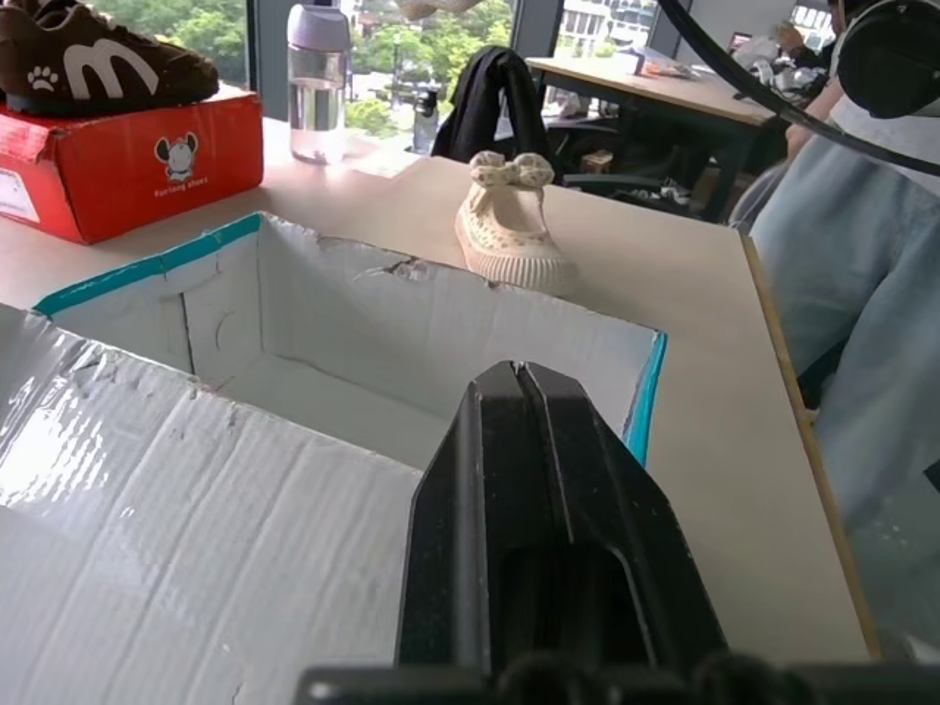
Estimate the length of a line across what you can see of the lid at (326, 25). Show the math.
True span ≈ 6.2 cm
Opposite edges: (288, 25), (348, 25)
Apparent span = 348 − 288 = 60 px
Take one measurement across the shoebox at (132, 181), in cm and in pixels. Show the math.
True span ≈ 8.1 cm
Opposite edges: (127, 114), (136, 226)
Apparent span = √((136 − 127)² + (226 − 114)²) = 112 px
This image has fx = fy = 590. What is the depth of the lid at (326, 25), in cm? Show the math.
Depth = focal length × true span / apparent span = 590 × 6.2 / 60 = 61.0 cm
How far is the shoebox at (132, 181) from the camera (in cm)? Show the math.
Depth = focal length × true span / apparent span = 590 × 8.1 / 112 = 42.7 cm
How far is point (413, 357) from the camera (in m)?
0.285
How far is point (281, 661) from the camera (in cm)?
12.6
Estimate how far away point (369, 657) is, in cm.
12.6
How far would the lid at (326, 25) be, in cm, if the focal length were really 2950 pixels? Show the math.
Depth = focal length × true span / apparent span = 2950 × 6.2 / 60 = 304.8 cm
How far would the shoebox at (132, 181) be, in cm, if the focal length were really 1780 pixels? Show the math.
Depth = focal length × true span / apparent span = 1780 × 8.1 / 112 = 128.7 cm
